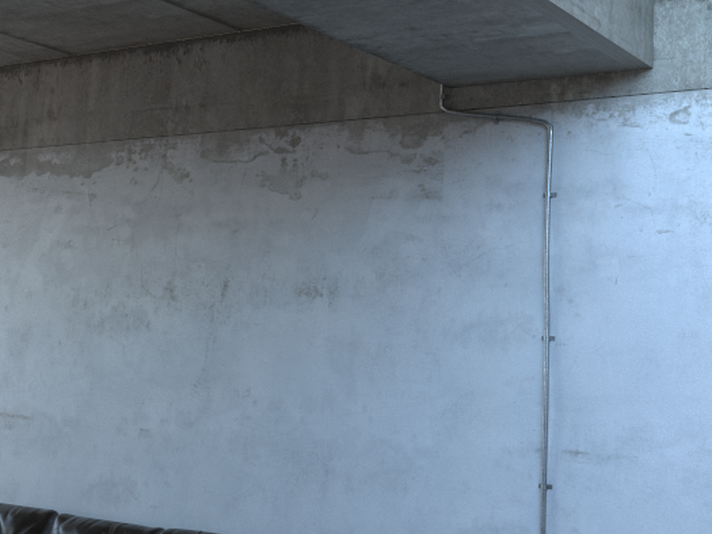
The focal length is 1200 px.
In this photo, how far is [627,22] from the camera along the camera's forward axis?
5.37 m

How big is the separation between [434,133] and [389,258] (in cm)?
70

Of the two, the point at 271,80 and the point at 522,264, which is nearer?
the point at 522,264

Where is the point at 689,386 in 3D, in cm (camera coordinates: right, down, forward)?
(150, 54, 546)

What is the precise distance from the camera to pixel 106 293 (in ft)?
24.5

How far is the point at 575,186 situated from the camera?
583 cm

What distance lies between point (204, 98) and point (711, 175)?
3.10 meters

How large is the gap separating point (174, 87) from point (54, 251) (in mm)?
1359

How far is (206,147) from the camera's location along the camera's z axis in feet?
23.4

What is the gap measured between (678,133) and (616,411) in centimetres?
133

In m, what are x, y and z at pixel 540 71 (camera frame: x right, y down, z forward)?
(0.90, -0.95, 5.80)

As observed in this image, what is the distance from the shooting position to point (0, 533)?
722 cm

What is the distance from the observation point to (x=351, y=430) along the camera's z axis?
21.0ft

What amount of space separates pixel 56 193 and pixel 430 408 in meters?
3.06

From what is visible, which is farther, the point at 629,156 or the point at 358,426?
the point at 358,426

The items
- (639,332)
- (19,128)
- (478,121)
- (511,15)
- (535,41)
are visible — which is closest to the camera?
(511,15)

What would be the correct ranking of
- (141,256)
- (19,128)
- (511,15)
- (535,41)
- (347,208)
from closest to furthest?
(511,15), (535,41), (347,208), (141,256), (19,128)

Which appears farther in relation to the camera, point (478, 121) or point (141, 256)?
point (141, 256)

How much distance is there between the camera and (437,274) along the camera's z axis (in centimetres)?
621

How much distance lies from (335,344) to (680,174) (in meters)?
2.06

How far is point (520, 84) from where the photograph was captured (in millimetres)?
6034

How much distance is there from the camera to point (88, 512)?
7.38 meters

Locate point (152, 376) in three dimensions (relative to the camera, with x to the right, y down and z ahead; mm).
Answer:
(-1204, 642, 7196)
